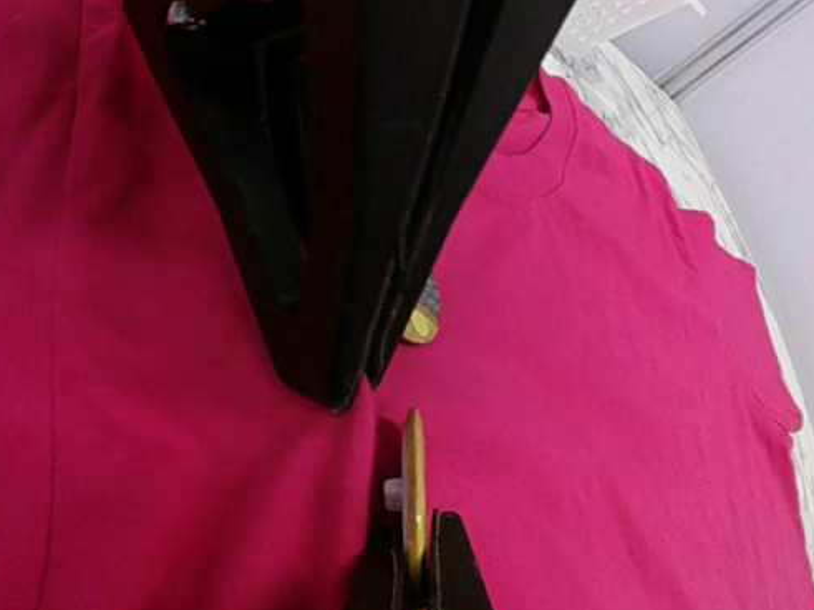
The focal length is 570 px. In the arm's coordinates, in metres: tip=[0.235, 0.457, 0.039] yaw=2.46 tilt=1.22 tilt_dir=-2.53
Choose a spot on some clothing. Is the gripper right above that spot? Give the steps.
Clothing: at (105, 486)
Spot straight below the gripper: (334, 562)
Gap right in the picture ≈ -0.049 m
Gap up in the picture ≈ 0.005 m
Picture right, in the arm's axes = (cos(yaw), sin(yaw)) = (cos(2.46), sin(2.46)) = (-0.777, 0.630)
Picture up, in the arm's axes = (-sin(yaw), cos(yaw)) = (-0.630, -0.777)
Move = gap right * picture right + gap up * picture up = -0.049 * (-0.777, 0.630) + 0.005 * (-0.630, -0.777) = (0.035, -0.035) m
Goal = tip + move = (0.235, 0.457) + (0.035, -0.035) = (0.270, 0.422) m
Distance to move = sqrt(0.035^2 + (-0.035)^2) = 0.049 m
Lined up (within 0.02 m)? 0.049 >= 0.02, so no
